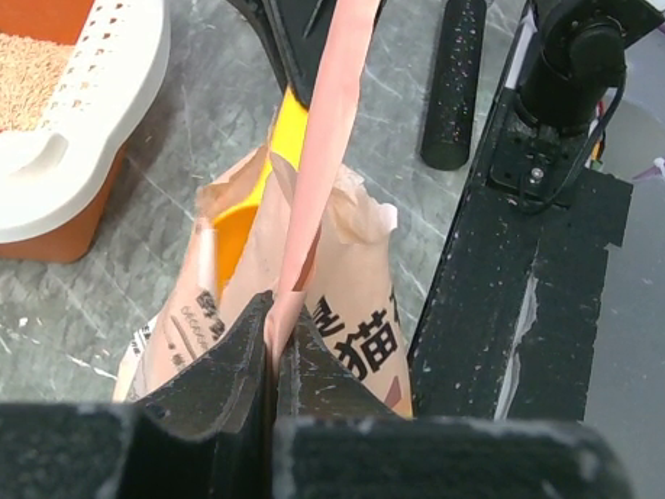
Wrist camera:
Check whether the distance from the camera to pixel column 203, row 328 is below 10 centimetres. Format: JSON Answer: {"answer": false}
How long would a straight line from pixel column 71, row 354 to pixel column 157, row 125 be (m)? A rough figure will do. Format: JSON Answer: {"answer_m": 0.21}
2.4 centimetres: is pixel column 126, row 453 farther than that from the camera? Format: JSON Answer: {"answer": true}
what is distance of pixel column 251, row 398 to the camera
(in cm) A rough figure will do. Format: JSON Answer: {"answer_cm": 8}
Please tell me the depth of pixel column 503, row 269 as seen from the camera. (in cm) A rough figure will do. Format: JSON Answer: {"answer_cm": 43}
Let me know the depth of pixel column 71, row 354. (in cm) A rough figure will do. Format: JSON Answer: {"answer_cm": 38}
